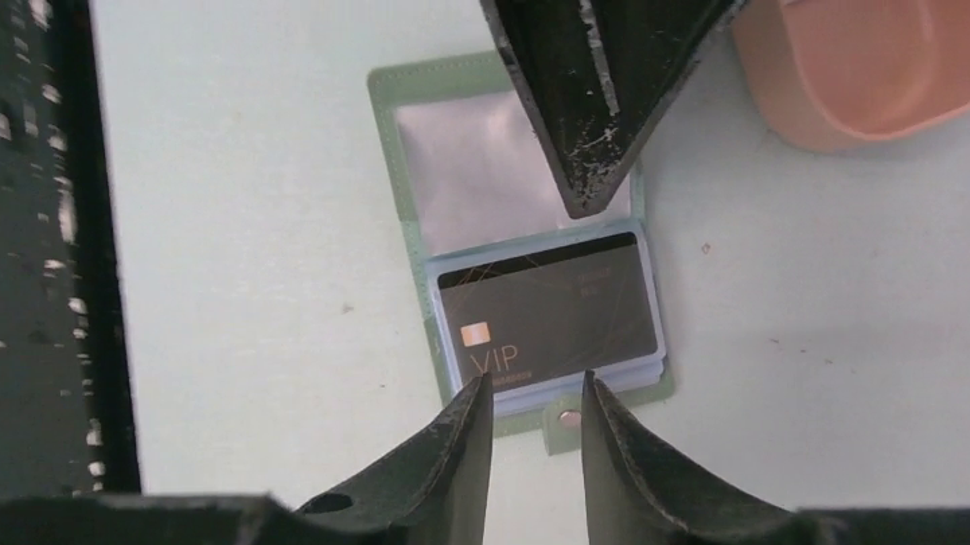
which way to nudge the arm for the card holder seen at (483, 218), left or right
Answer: left
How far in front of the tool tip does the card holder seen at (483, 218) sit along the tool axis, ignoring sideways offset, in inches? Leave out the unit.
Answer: 4.0
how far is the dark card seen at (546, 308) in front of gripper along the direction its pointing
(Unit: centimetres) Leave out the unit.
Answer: 7.7
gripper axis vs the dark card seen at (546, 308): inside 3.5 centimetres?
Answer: nope
